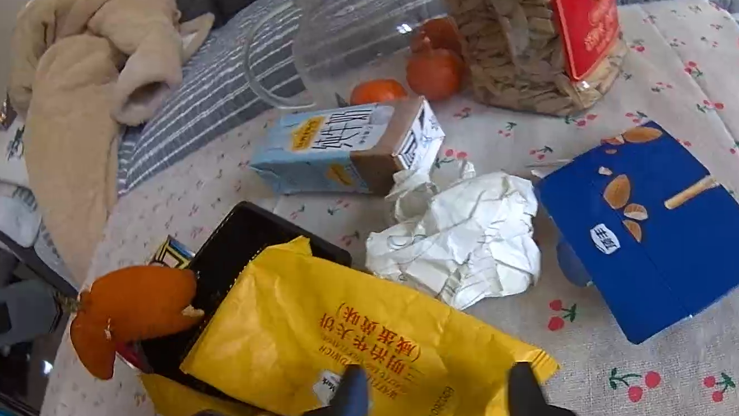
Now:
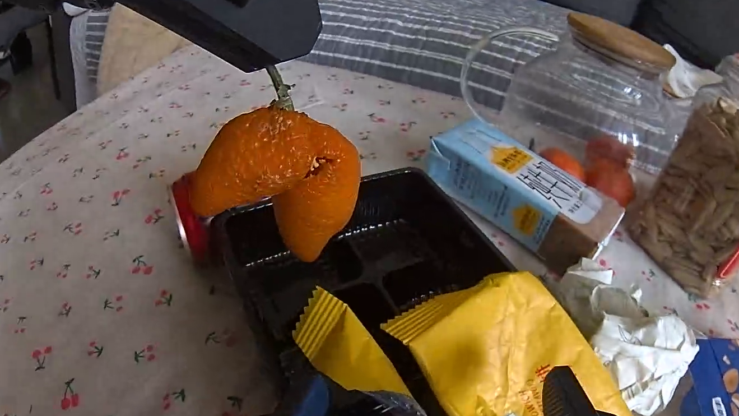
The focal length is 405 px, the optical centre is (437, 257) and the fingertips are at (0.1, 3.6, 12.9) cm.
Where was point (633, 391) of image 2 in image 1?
[452, 288]
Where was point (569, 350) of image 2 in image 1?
[335, 290]
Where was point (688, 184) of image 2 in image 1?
[482, 20]
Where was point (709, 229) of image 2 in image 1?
[524, 45]
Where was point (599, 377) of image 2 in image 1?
[380, 301]
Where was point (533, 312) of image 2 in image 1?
[288, 278]
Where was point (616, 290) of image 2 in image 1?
[415, 189]
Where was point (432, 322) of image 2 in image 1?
[200, 342]
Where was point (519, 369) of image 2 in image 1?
[307, 332]
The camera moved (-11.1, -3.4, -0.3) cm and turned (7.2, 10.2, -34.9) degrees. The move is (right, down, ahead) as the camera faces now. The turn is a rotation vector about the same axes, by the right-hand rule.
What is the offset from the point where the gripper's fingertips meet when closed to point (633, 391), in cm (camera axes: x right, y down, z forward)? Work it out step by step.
Match in image 1: (452, 288)
Lens distortion: too large to triangulate
Depth by eye ≈ 14.3 cm
Right of the camera ≈ 7.9 cm
Down from the camera ≈ 5.4 cm
Offset = (right, down, depth) - fingertips = (7.9, 5.4, 14.3) - (0.1, 3.6, 12.9) = (7.8, 1.8, 1.4) cm
Between the fingers? no
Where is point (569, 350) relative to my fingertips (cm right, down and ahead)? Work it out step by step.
Match in image 1: (335, 290)
Lens distortion: small
Without the rotation = (335, 290) rotated by (-7.2, -10.2, 34.9) degrees = (241, 251)
Shift in x = 241 - 569 = -328 px
Pixels from centre = 241 - 437 = -196 px
Depth = (focal length * move right - pixels from centre * move ahead) / shift = (405 * (-11.1) - (-196) * (-0.3)) / (-328) = (-4495.5 - 58.8) / (-328) = -4554.3 / (-328) = 13.9 cm
Right of the camera ≈ 4.8 cm
Down from the camera ≈ 3.4 cm
Offset = (right, down, depth) - fingertips = (4.8, 3.4, 13.9) - (0.1, 3.6, 12.9) = (4.7, -0.2, 1.0) cm
Between the fingers? maybe
